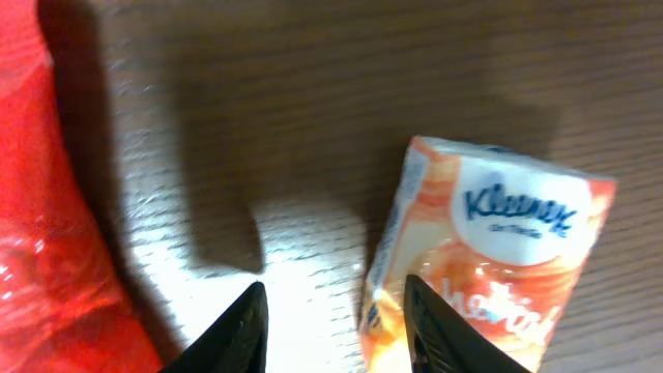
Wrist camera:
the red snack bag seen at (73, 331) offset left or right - Left 6 centimeters
